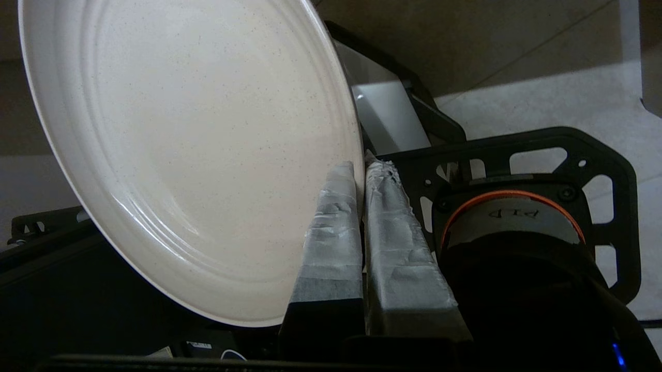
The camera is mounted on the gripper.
Which one's further back, the spot at (588, 111) or the spot at (16, 140)?
The spot at (16, 140) is deeper.
What's the range from the camera to the spot at (496, 47)? Answer in mm. A rough figure will do.
I'd say 700 millimetres.
Need depth of the spot at (453, 97) from the camera. Answer in mm. A rough figure will do.
Looks like 764 millimetres.
Check: the spot at (550, 100) nearer than 400 millimetres to camera?
No
Estimate how far the spot at (453, 97) lies from the spot at (588, 111) in the physical scene. Answer in mm. A rough figure will do.
Estimated: 280 millimetres.
How far is the spot at (552, 103) from me, looking through this camera? Answer in mm. A rough figure will do.
Around 723 millimetres.
